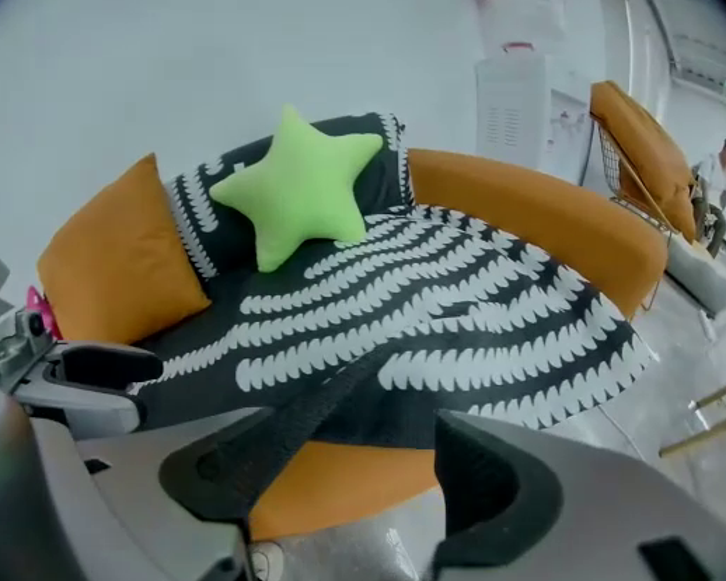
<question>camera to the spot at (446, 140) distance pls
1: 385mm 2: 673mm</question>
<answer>2</answer>
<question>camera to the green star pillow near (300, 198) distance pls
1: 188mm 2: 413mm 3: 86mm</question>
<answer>2</answer>
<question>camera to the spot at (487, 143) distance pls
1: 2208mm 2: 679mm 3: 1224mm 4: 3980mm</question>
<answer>2</answer>
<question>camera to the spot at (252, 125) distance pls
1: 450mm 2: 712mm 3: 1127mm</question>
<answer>1</answer>
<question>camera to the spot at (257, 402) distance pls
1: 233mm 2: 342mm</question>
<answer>1</answer>
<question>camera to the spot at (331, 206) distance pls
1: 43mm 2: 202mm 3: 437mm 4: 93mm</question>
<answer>3</answer>
